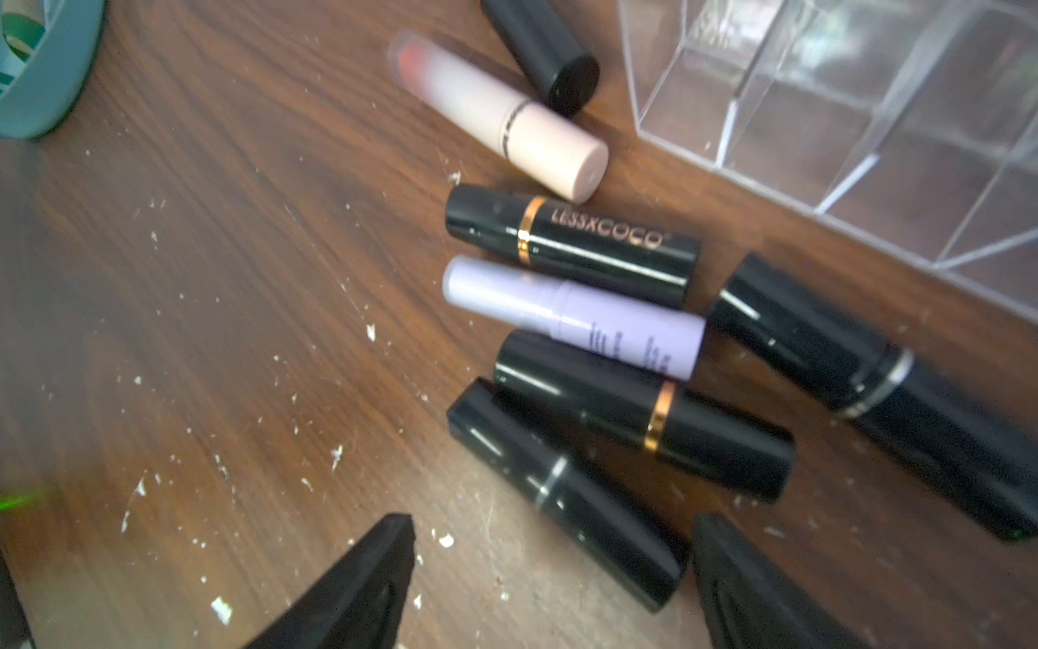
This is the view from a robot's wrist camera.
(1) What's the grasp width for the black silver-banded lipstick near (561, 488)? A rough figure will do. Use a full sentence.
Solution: The black silver-banded lipstick near (561, 488) is approximately 18 mm in width.
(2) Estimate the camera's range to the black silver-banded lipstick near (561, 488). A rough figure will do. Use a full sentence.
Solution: The camera sees the black silver-banded lipstick near (561, 488) at a depth of 102 mm.
